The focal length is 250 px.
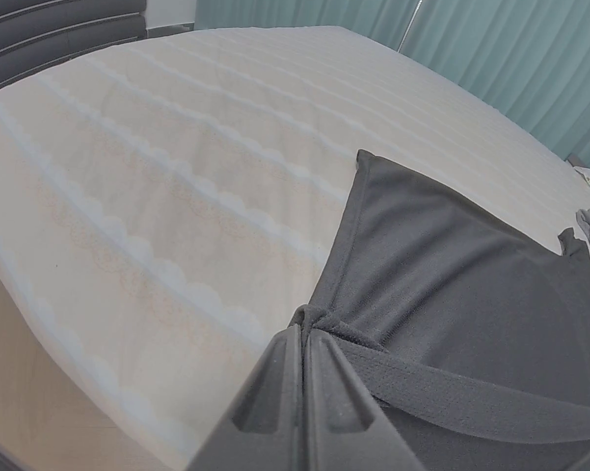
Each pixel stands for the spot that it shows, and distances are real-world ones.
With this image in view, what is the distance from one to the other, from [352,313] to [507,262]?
22.6cm

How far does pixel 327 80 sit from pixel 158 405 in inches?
20.41

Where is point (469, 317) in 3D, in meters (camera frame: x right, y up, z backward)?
(0.153, -0.077, -0.196)

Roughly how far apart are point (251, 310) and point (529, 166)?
81.6 cm

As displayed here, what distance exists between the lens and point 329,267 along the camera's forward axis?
7.75 inches

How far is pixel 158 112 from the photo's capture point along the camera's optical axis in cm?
24.9

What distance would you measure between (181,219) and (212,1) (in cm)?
231.9

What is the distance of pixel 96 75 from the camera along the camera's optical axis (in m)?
0.260

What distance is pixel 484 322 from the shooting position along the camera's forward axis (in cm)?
19.4

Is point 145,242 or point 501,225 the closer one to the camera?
point 145,242

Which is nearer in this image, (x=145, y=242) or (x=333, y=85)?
(x=145, y=242)

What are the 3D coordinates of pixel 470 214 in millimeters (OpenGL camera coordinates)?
(222, 21, -282)

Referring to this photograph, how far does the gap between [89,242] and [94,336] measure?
0.067 m

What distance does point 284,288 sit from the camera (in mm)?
178

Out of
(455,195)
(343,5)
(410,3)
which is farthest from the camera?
(343,5)

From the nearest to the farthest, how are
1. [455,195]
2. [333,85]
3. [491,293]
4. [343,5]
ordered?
[491,293] → [455,195] → [333,85] → [343,5]

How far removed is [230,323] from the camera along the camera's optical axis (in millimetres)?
156

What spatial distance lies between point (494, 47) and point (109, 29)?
2389mm

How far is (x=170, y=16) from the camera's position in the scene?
1.482 metres

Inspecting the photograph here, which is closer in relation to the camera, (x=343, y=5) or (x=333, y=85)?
(x=333, y=85)

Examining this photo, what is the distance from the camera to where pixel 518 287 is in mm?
231

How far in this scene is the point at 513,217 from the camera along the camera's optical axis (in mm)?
325

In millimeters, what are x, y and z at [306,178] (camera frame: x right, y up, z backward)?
(11, 57, -250)
